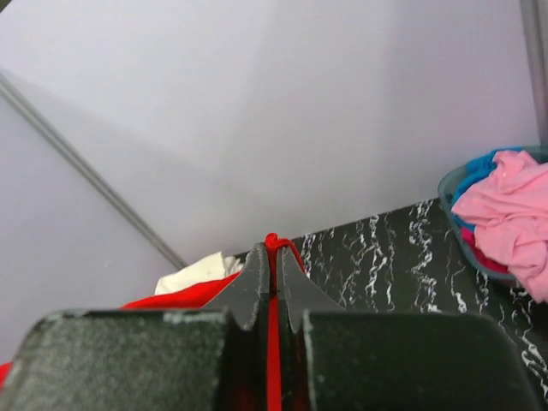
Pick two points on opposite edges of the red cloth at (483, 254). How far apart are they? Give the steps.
Actual span: about 10.9 cm
Endpoints: (461, 232), (501, 272)
Span in the image = sqrt((501 - 461)^2 + (272 - 232)^2) = 57 px
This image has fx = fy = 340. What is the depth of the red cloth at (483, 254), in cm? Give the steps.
Depth = focal length * actual span / span in the image = 340 * 10.9 / 57 = 65.0 cm
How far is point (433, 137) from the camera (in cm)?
80.1
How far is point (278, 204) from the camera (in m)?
1.03
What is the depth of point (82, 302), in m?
0.96
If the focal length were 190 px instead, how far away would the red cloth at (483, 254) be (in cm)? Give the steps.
Depth = focal length * actual span / span in the image = 190 * 10.9 / 57 = 36.3 cm
